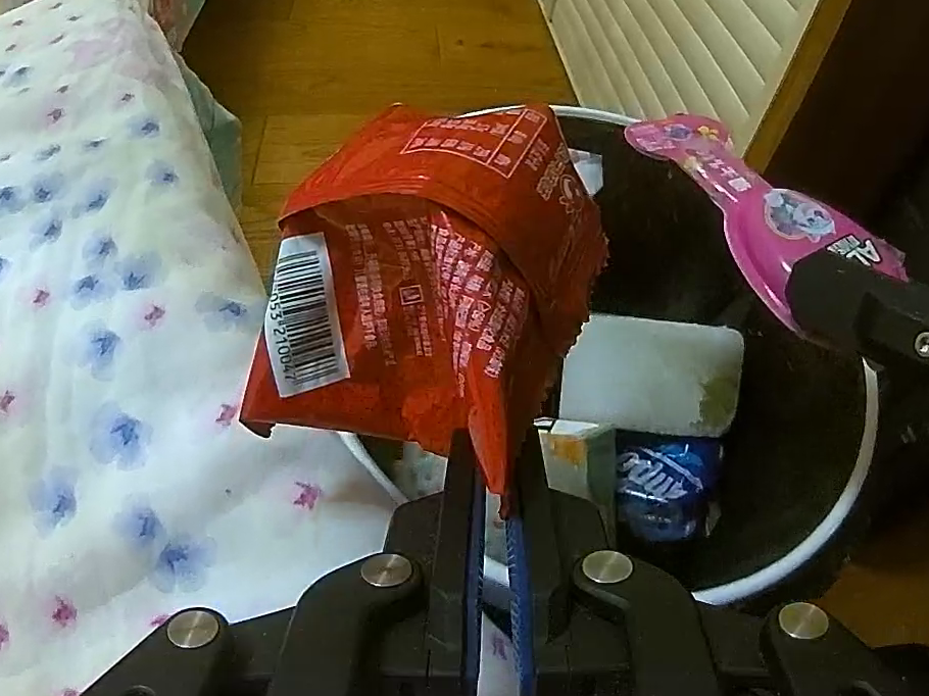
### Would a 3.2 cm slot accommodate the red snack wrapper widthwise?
No

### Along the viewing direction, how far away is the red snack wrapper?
10.3 cm

